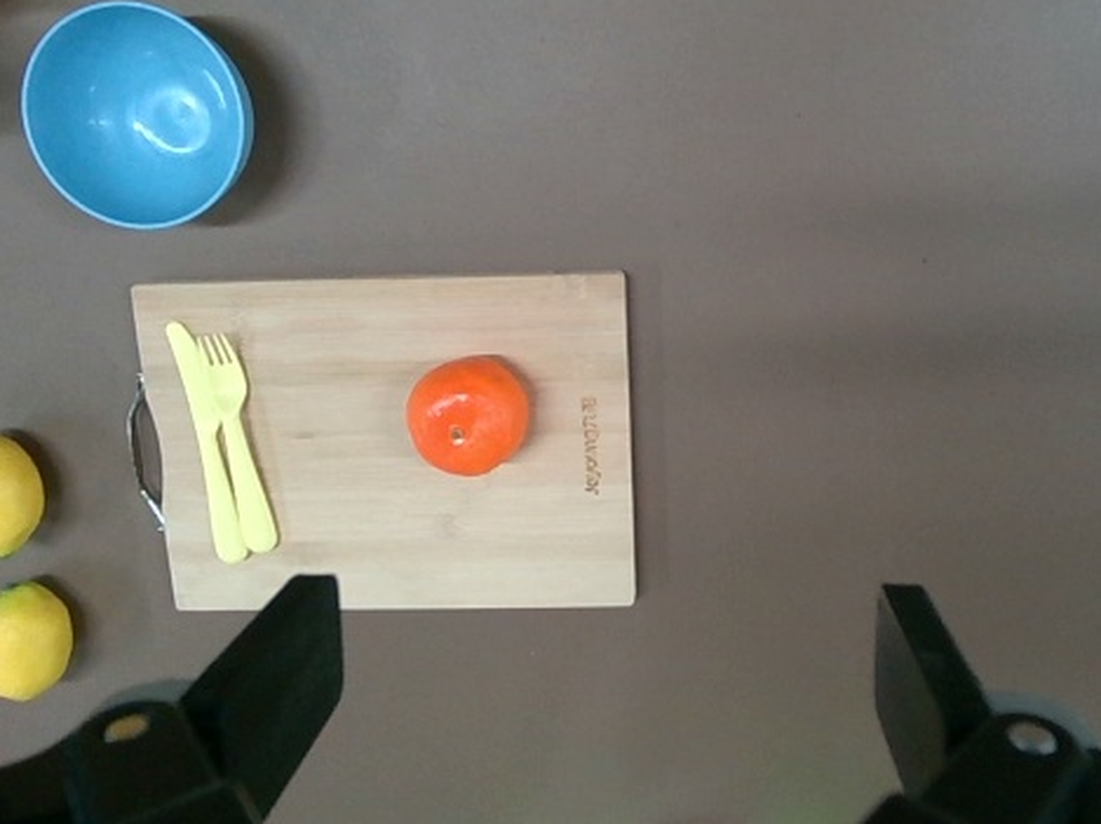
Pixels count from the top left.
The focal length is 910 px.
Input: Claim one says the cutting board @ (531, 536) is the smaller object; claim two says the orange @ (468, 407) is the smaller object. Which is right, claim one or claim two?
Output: Claim two.
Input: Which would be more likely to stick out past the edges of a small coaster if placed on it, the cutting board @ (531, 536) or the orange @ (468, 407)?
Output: The cutting board.
